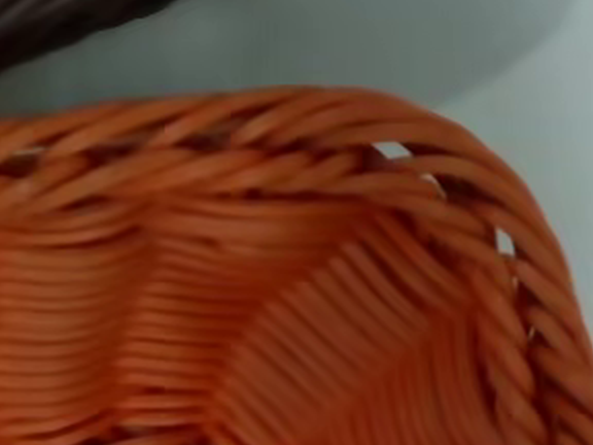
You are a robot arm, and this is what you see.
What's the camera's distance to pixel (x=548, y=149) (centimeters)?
30

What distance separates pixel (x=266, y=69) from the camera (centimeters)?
29

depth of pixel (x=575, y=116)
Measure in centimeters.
30

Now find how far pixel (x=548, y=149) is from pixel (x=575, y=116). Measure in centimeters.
1

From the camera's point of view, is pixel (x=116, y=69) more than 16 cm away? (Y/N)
Y.

